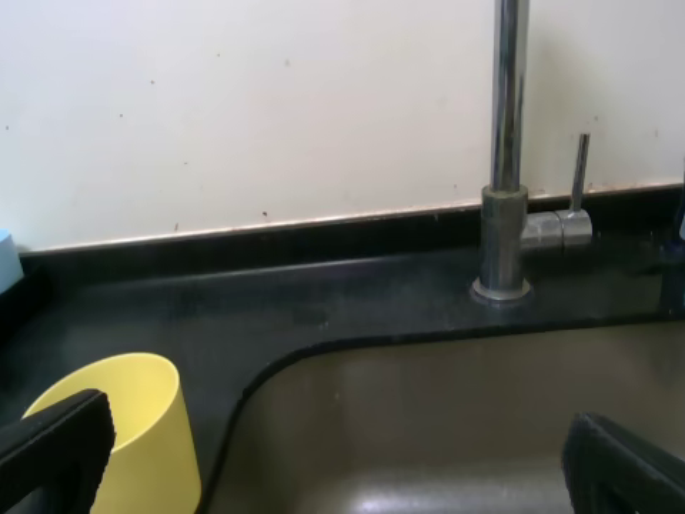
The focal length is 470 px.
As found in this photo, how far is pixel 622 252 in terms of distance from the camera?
1.464 ft

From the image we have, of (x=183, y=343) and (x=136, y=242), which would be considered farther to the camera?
(x=136, y=242)

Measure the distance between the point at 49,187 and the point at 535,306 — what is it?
1.578 feet

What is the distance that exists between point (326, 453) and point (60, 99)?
1.342 ft

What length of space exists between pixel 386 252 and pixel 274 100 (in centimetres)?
18.3

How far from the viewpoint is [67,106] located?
0.443 m

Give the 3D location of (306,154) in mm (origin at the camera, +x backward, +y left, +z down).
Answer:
(-460, 36, -100)

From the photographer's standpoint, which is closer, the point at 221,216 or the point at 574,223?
the point at 574,223

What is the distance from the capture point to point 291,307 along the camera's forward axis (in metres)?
0.422

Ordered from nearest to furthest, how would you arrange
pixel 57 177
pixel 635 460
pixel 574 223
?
pixel 635 460 < pixel 574 223 < pixel 57 177

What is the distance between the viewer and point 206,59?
16.84 inches

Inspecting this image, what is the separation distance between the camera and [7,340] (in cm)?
42.9

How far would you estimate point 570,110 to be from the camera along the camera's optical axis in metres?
0.451

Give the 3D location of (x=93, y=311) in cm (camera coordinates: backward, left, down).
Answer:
(-46.0, 24.8, 5.5)

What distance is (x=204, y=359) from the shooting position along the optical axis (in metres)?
0.372

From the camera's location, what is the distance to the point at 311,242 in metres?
0.478

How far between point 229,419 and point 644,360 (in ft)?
1.064
